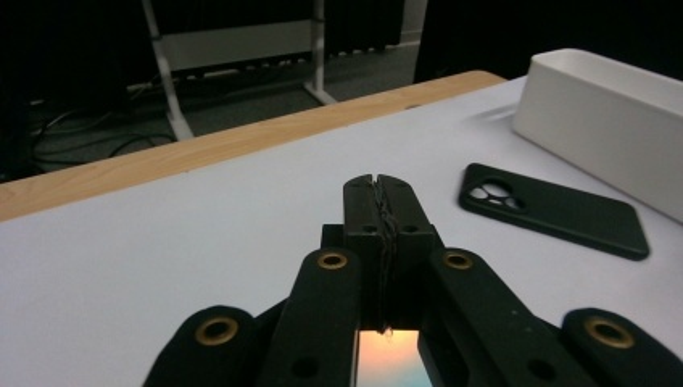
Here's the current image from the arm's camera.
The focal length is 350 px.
(1) At what distance from the camera does the spot at pixel column 137, row 221 appear?
Solution: 299 millimetres
(2) Depth to the spot at pixel column 658, row 121, please.
Solution: 323 millimetres
(3) Is the spot at pixel column 73, row 308 or the spot at pixel column 234, row 68 the nearer one?
Solution: The spot at pixel column 73, row 308
(4) Determine whether the spot at pixel column 342, row 271 is positioned at a distance of less than 30 millimetres from the camera.
Solution: No
(5) Can you tell how far the spot at pixel column 400, row 205 is from the camera?
Solution: 88 millimetres
(6) Let me know the depth of the spot at pixel column 128, row 253.
Solution: 271 millimetres
